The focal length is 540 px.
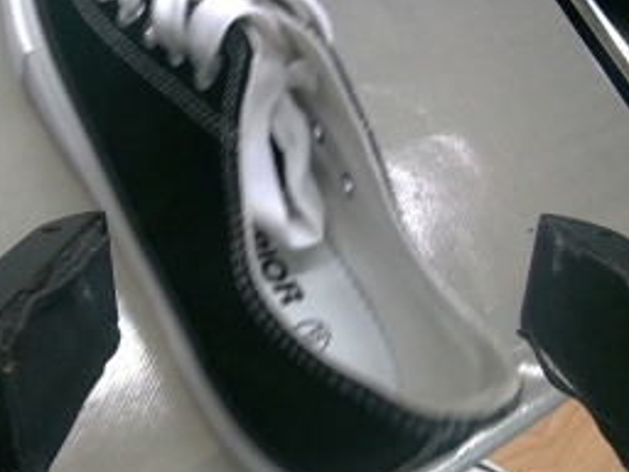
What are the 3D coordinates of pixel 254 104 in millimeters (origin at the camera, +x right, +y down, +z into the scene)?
(-16, -34, 138)

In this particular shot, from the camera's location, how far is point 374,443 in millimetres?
115

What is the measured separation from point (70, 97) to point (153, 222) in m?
0.052

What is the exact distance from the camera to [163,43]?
146 millimetres

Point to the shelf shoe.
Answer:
(259, 239)

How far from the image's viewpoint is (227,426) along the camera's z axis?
0.143 metres

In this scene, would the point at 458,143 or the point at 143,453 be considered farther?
the point at 458,143

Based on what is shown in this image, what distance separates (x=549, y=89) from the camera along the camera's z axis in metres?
0.290

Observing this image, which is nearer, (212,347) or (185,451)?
(212,347)

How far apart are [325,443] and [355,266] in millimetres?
63

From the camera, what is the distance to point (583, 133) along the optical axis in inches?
11.21

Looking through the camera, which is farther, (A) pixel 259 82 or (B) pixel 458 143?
(B) pixel 458 143

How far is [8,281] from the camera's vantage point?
7.4 cm

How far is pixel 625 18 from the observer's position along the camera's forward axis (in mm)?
327

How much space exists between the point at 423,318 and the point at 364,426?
38mm

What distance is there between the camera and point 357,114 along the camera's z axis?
5.95 inches

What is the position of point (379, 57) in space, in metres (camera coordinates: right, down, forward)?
(0.031, -0.086, 0.262)

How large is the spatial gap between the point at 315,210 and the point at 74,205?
3.28 inches
